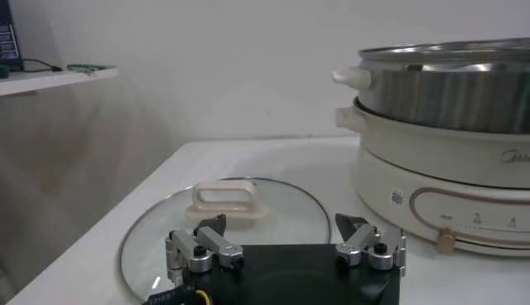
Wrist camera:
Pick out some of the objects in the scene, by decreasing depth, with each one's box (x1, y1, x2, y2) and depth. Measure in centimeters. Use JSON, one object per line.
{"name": "glass pot lid", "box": [118, 178, 331, 303], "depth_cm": 36.9}
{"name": "white electric cooker", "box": [333, 39, 530, 256], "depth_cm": 28.1}
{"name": "stainless steel steamer pot", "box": [333, 38, 530, 134], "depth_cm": 24.0}
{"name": "glass pot lid", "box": [359, 37, 530, 63], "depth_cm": 23.2}

